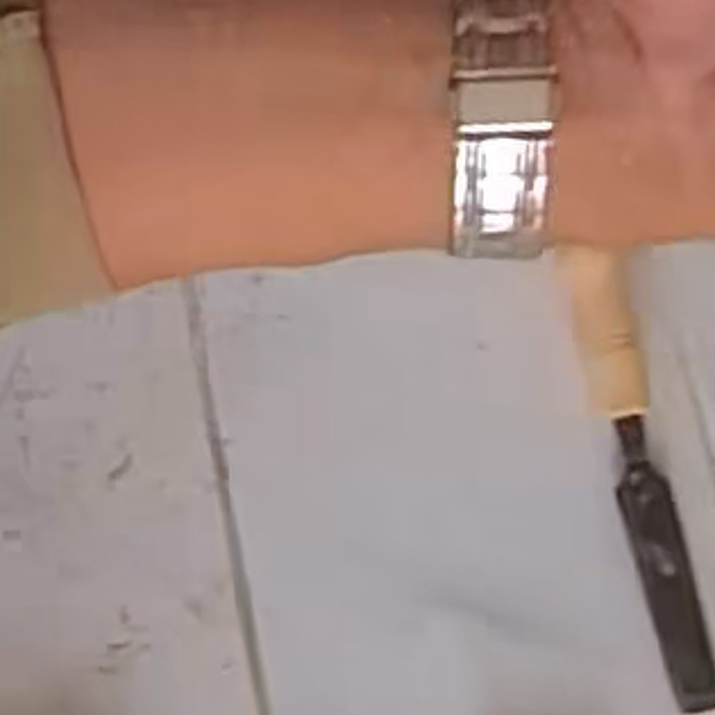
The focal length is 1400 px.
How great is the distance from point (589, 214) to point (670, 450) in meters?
0.296

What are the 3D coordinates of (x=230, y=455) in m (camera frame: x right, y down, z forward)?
(-0.051, 0.039, 0.561)

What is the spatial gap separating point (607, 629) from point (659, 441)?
3.03 inches

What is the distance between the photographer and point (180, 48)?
279 mm

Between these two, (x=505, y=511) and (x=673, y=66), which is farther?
(x=505, y=511)

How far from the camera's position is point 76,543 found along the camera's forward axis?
54.3 centimetres

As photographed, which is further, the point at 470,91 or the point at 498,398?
the point at 498,398

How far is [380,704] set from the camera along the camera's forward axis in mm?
542

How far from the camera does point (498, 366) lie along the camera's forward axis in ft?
1.889

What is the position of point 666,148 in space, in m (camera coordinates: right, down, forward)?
(0.059, -0.041, 0.279)

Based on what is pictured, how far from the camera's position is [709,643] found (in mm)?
559

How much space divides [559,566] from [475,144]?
0.313 metres

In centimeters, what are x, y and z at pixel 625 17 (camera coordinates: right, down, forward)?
(5.1, -6.6, 27.7)

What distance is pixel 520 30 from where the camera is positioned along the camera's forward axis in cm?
27.8

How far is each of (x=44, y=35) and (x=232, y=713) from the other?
1.060 feet

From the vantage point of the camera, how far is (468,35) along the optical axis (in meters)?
0.280

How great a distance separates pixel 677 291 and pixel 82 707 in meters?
0.286

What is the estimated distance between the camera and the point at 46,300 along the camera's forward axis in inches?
11.73

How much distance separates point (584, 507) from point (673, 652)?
0.207ft

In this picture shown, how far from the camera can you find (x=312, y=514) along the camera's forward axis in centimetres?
55.9

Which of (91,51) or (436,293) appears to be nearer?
(91,51)
